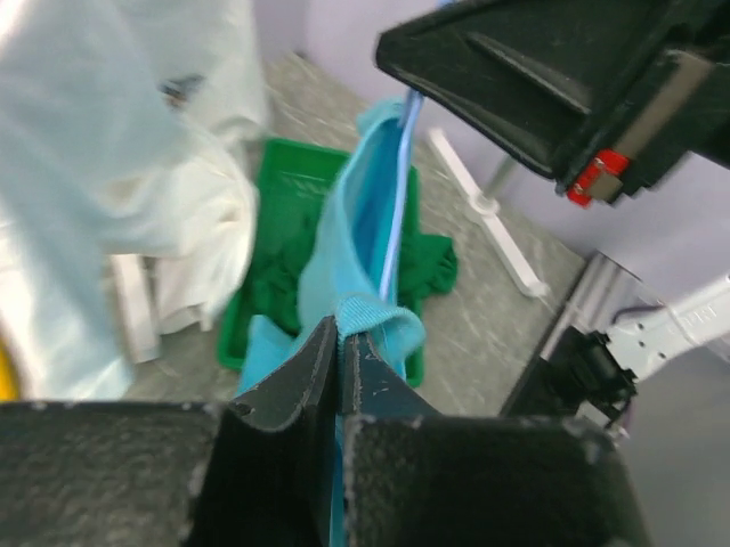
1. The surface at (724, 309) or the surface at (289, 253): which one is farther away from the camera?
surface at (289, 253)
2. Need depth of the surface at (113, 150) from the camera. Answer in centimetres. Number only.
38.2
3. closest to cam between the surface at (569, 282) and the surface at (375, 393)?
surface at (375, 393)
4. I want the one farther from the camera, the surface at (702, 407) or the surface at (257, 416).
surface at (702, 407)
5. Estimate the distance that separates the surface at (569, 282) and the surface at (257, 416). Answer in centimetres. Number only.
78.1
